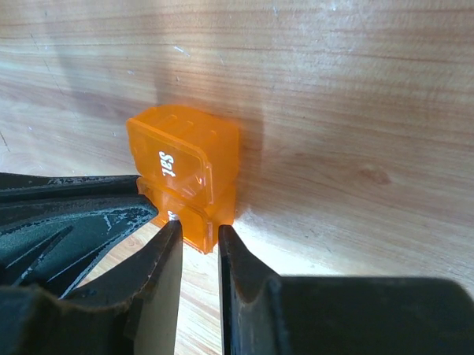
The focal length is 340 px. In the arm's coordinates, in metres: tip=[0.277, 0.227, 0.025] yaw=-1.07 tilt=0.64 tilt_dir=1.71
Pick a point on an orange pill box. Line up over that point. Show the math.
Orange pill box: at (183, 142)
Where the gripper would land: (200, 227)
Gap right in the picture ≈ 0.000 m
Gap up in the picture ≈ 0.047 m
Picture right, in the arm's axes = (cos(yaw), sin(yaw)) = (cos(-1.07), sin(-1.07)) = (0.480, -0.877)
Picture up, in the arm's axes = (-sin(yaw), cos(yaw)) = (0.877, 0.480)
Move = gap right × picture right + gap up × picture up = 0.000 × (0.480, -0.877) + 0.047 × (0.877, 0.480) = (0.041, 0.023) m
Goal = tip + move = (0.277, 0.227) + (0.041, 0.023) = (0.318, 0.250) m
Length of the move = √(0.041² + 0.023²) = 0.047 m
Already lined up (within 0.02 m)? 0.047 ≥ 0.02, so no
